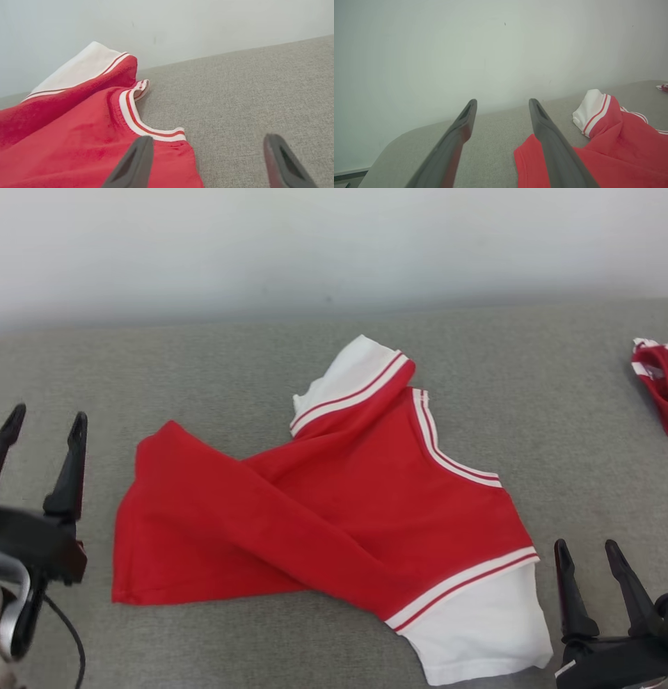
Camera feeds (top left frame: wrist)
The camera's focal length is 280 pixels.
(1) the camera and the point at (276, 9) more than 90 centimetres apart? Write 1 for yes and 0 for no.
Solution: 0
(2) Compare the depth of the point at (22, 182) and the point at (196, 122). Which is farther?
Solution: point at (196, 122)
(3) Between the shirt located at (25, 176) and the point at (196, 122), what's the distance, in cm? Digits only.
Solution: 15.0
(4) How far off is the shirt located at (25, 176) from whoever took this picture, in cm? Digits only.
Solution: 23.4
